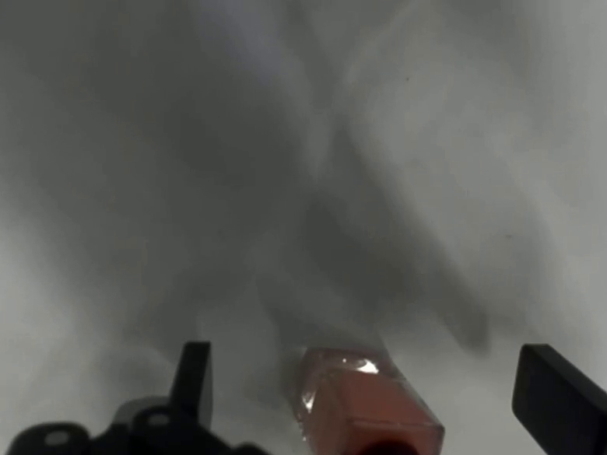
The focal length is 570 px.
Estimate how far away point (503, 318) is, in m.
0.18
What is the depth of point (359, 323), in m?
0.18
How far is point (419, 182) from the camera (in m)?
0.17
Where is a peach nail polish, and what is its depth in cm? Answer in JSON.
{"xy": [367, 421], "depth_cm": 14.2}
